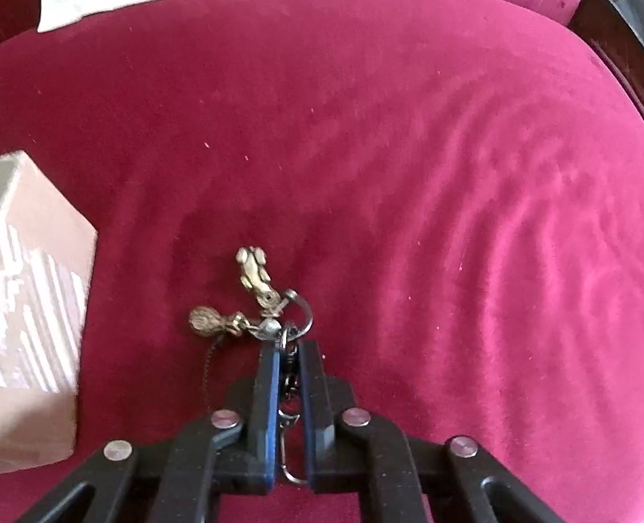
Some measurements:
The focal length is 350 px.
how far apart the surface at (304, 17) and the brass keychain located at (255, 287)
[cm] approximately 21.5 cm
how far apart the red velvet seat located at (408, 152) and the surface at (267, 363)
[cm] approximately 13.8 cm
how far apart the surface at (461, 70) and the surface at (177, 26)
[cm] approximately 22.1 cm
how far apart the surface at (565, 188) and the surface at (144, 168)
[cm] approximately 26.5 cm
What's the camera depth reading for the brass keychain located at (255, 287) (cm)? approximately 14.4 cm
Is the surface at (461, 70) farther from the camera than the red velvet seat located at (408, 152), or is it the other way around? the surface at (461, 70)
